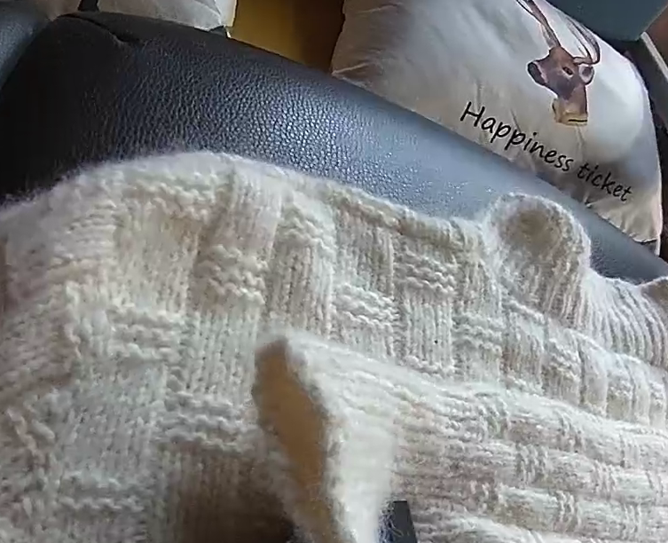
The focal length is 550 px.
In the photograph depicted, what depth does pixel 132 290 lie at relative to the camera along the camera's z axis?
0.375 ft

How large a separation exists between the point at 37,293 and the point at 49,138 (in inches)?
2.74

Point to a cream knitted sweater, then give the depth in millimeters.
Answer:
(12, 477), 88 millimeters

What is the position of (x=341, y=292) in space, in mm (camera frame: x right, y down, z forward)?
(2, 6, 150)

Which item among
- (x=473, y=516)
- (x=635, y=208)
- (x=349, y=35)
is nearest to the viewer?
(x=473, y=516)

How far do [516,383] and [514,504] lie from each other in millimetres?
42

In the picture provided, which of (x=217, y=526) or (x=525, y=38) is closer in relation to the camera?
(x=217, y=526)

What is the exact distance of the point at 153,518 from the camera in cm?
9.9

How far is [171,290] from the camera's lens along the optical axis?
0.122m

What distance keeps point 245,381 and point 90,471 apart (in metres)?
0.041

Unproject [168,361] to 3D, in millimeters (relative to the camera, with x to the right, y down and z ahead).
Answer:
(-36, 19, 115)

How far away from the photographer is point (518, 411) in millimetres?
162

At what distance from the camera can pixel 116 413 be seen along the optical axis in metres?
0.103

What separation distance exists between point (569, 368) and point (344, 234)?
0.096 meters

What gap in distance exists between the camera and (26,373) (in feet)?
0.310

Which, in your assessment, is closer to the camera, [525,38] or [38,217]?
[38,217]

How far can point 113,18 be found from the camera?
0.598 feet

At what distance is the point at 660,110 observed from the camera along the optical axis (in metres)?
0.691
